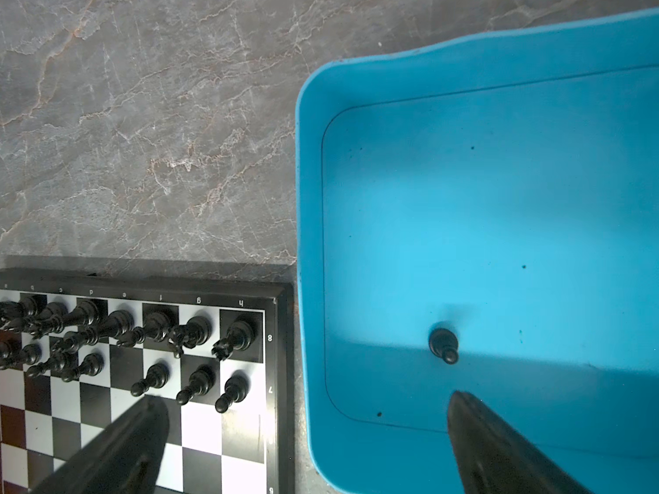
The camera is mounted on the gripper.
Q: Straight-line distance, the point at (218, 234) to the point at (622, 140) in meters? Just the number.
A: 0.235
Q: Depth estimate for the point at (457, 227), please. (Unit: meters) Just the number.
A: 0.175
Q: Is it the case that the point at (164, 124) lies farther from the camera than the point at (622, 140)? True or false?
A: True
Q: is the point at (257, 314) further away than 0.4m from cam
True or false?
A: False
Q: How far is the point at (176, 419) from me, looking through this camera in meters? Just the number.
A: 0.203
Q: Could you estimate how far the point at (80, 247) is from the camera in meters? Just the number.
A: 0.232
